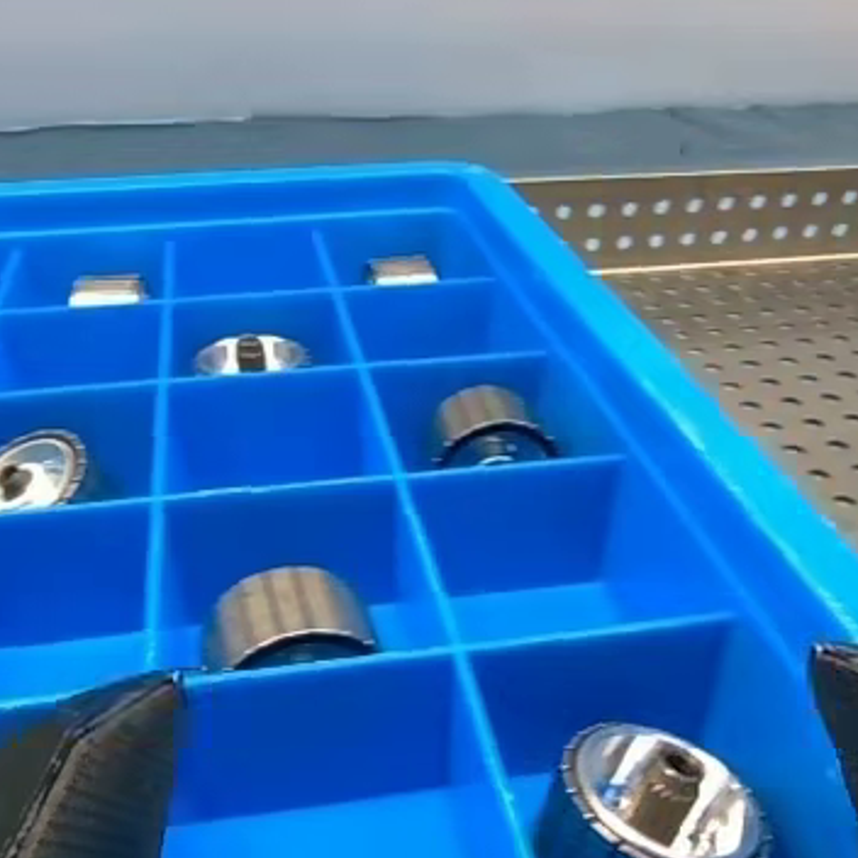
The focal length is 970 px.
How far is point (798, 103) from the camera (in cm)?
65.6
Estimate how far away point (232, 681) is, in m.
0.160
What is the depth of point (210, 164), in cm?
54.8
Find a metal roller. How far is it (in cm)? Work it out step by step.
Location: (286, 615)
Edge pixels: (209, 624), (364, 607)
Size in pixels = √((364 − 209)² + (624 − 607)²) = 156 px
True size ≈ 2.9 cm
Distance = focal length × true size / size in pixels = 970 × 2.9 / 156 = 18.0 cm
